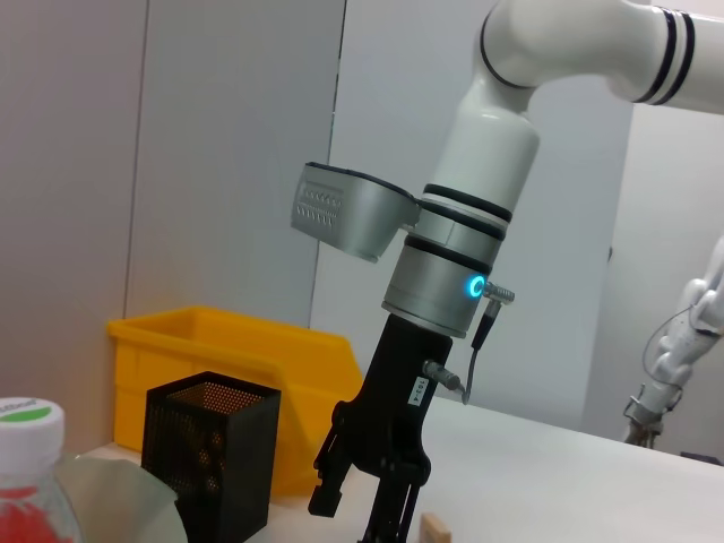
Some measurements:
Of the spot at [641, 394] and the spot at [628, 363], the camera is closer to the spot at [641, 394].
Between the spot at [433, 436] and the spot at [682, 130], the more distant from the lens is the spot at [682, 130].
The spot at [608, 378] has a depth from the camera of 8.7 ft.
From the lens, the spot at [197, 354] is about 2.0 ft away.
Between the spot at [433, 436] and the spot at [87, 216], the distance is 1.5 ft.
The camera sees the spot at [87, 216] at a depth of 1.9 ft.
